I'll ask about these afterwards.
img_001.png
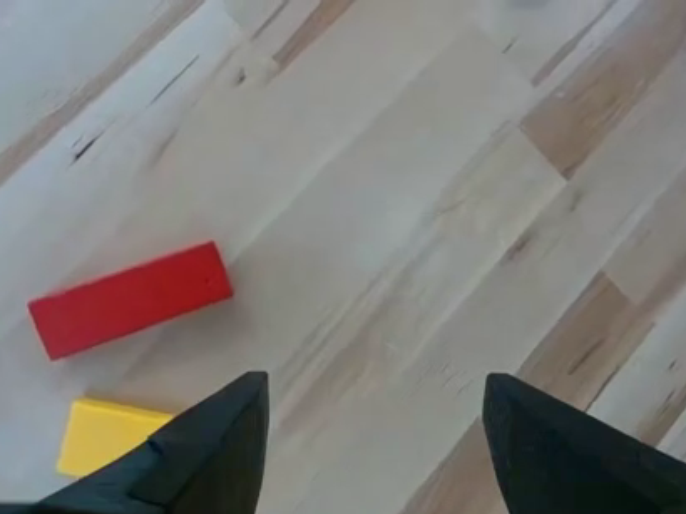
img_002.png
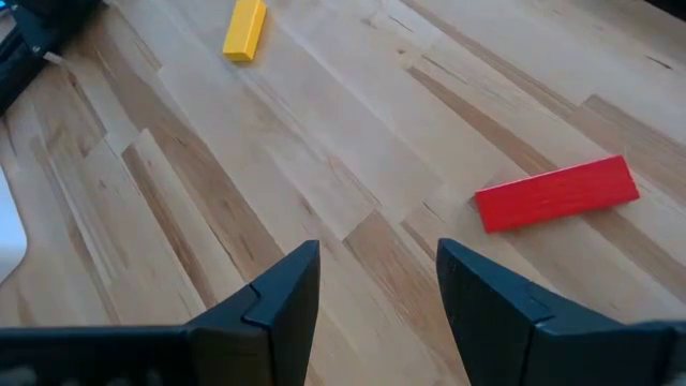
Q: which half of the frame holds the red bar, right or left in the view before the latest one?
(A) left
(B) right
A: (A) left
